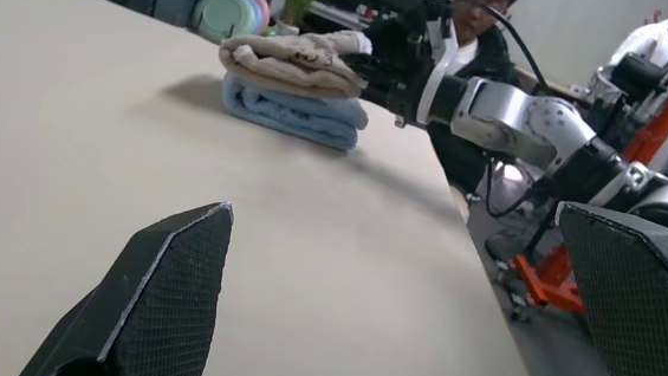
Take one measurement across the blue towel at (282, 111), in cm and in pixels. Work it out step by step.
Real size ≈ 14.9 cm
Opposite edges: (224, 100), (363, 127)
Size in the image = √((363 - 224)² + (127 - 100)²) = 142 px
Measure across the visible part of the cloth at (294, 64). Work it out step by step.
Real size ≈ 12.3 cm
Opposite edges: (224, 64), (345, 64)
Size in the image = 345 - 224 = 121 px
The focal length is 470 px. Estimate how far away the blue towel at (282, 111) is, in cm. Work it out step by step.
Depth = focal length × real size / size in the image = 470 × 14.9 / 142 = 49.3 cm
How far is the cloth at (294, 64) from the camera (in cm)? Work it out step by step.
Depth = focal length × real size / size in the image = 470 × 12.3 / 121 = 47.8 cm
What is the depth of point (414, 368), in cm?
24.3
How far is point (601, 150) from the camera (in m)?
0.403
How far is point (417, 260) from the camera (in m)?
0.351
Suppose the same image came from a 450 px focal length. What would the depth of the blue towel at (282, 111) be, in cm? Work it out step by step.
Depth = focal length × real size / size in the image = 450 × 14.9 / 142 = 47.2 cm
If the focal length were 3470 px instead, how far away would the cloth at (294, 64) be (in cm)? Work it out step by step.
Depth = focal length × real size / size in the image = 3470 × 12.3 / 121 = 352.7 cm
